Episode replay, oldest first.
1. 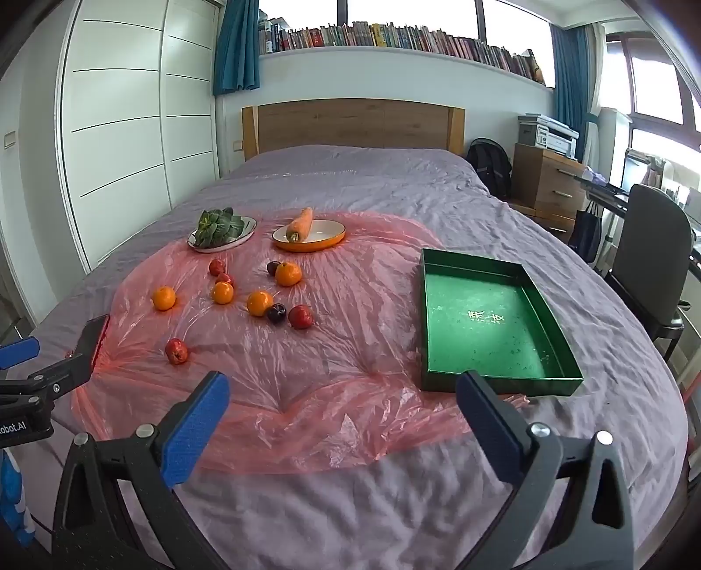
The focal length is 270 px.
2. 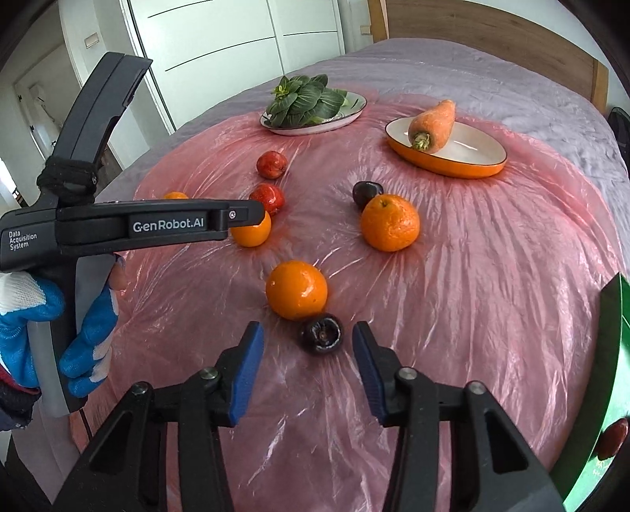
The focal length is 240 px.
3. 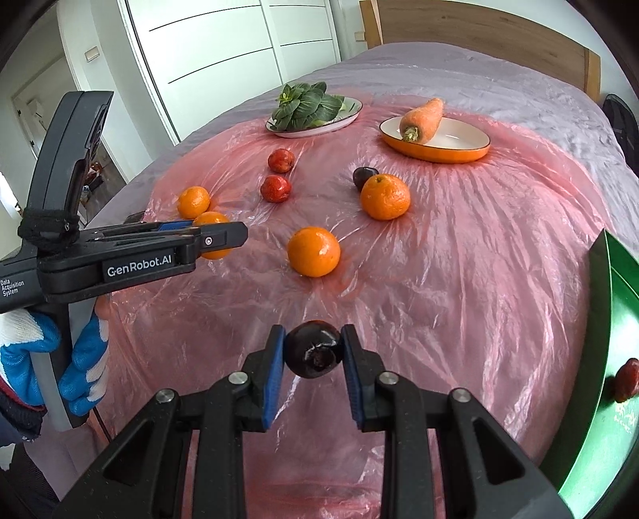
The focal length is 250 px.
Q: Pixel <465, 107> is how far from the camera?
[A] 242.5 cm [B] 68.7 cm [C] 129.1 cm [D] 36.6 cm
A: D
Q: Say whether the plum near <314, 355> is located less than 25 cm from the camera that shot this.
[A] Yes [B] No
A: A
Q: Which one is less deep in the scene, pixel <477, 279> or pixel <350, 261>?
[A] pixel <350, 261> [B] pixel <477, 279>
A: B
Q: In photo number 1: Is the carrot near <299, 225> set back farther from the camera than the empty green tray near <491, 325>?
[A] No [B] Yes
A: B
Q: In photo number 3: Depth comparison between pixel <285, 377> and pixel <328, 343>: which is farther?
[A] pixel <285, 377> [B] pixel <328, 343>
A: A
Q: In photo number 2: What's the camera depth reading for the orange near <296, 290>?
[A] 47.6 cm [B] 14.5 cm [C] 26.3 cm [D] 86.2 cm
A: B
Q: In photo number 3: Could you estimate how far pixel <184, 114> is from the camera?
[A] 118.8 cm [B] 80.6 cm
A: B
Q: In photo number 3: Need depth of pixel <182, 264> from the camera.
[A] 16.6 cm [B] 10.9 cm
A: B
